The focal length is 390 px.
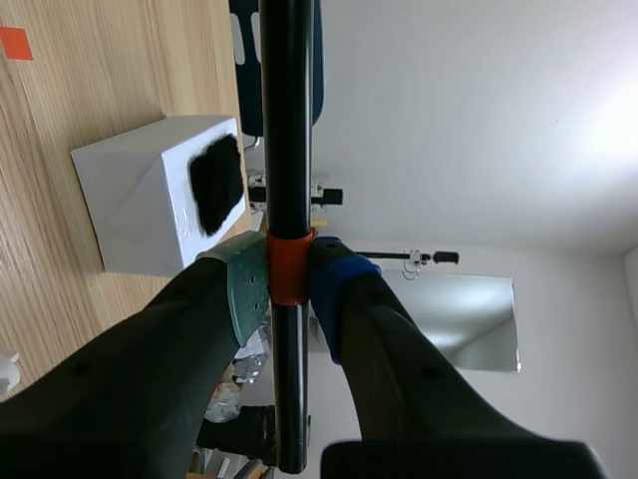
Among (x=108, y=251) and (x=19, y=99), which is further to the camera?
(x=108, y=251)

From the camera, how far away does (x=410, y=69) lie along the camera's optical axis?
1.41 m

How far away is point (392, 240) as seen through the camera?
2856 millimetres

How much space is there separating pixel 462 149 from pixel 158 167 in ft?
5.65

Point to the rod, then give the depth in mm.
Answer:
[285, 130], 102 mm

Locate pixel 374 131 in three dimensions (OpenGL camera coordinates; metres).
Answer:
(0.220, 0.476, -1.756)

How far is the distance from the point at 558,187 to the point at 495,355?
1.20m

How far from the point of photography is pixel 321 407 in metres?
2.46

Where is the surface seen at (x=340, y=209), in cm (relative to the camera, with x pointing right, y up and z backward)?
(9.5, 17.7, -247.7)

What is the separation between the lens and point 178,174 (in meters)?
0.31

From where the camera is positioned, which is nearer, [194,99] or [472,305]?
[194,99]

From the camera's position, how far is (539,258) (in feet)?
8.87

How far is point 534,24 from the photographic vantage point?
1.18m

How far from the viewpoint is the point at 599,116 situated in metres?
1.49

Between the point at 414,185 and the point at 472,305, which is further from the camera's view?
the point at 472,305

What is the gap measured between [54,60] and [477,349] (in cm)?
276.0

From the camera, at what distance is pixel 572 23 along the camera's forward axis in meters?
1.17

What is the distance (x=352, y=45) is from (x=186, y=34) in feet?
3.29
